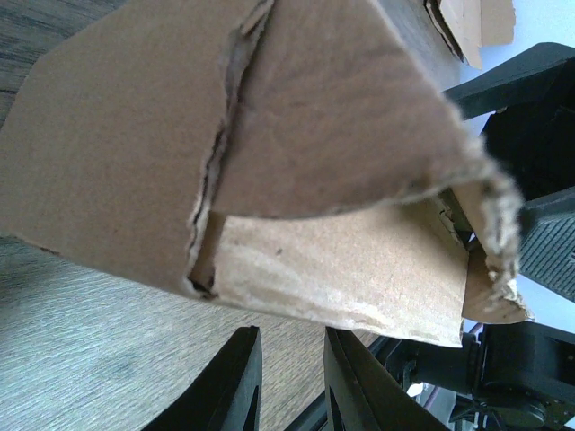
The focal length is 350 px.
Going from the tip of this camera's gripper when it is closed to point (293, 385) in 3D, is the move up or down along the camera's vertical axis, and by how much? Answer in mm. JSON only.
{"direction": "down", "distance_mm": 69}

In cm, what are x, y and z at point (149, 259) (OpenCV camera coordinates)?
(-2.2, 0.7, 5.5)

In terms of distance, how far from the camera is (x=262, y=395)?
19.3cm

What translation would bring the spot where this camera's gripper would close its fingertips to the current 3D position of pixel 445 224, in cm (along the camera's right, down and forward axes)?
(4.2, -3.3, 0.1)

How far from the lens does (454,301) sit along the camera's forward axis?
10.0 centimetres

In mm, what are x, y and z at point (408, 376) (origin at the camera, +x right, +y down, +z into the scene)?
(123, 166, 367)

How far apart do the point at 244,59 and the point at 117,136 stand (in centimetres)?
2.8

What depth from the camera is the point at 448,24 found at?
424 millimetres

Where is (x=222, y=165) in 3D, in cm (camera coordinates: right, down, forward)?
(-1.1, -0.8, 5.4)

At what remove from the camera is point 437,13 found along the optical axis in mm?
418

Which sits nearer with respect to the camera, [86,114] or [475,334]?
[86,114]

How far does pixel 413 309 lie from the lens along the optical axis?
86 mm

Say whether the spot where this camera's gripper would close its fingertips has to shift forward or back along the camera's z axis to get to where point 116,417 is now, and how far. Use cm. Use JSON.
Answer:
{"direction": "forward", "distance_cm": 3.0}

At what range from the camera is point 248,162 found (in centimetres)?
5.4

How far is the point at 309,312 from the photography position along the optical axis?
0.210 feet

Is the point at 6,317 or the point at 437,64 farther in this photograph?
the point at 437,64

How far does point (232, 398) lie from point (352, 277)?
0.032 meters

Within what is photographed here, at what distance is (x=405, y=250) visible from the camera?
85mm

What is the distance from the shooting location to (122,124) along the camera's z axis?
0.211 feet

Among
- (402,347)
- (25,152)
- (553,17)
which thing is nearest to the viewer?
(25,152)

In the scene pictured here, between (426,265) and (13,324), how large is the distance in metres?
0.115

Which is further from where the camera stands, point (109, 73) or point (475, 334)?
point (475, 334)

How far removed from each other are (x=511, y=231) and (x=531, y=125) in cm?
8.8

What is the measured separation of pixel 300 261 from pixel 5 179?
3.06 inches

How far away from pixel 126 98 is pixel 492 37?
66.5 cm

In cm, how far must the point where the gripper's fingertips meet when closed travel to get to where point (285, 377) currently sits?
13.0

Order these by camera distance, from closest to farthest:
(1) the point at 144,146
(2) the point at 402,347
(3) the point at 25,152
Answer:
(1) the point at 144,146 < (3) the point at 25,152 < (2) the point at 402,347
